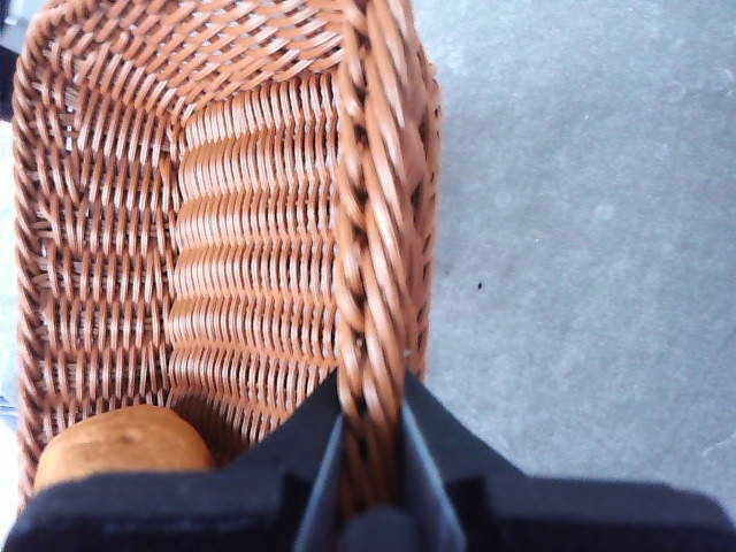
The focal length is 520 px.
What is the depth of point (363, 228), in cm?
10.2
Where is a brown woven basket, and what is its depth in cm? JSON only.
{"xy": [225, 158], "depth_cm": 22.1}
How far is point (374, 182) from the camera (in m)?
0.10
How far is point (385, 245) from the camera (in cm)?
9.9
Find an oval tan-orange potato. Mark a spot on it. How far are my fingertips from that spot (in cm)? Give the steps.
Where the fingertips would meet: at (376, 374), depth ≈ 13.4 cm
Oval tan-orange potato: at (144, 437), depth ≈ 18.2 cm
Ahead = object depth − fingertip depth = 18.2 − 13.4 = 4.8 cm
Right of the fingertips ≈ -8.1 cm
Down from the fingertips ≈ 3.1 cm
Distance = √(ahead² + right² + down²) = √(4.8² + (-8.1)² + 3.1²) = 9.9 cm
